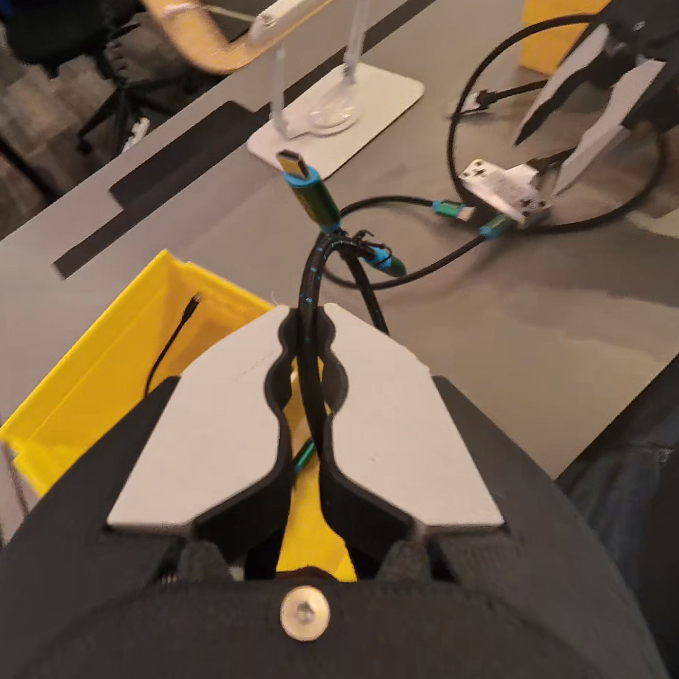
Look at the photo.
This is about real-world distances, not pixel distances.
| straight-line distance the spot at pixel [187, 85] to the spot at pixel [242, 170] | 189.1 cm. |
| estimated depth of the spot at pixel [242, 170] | 56.1 cm. |
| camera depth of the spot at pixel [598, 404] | 33.9 cm. |
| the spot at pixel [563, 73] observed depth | 36.6 cm. |
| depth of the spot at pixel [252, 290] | 45.6 cm. |
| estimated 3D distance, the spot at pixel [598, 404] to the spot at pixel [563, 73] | 28.8 cm. |
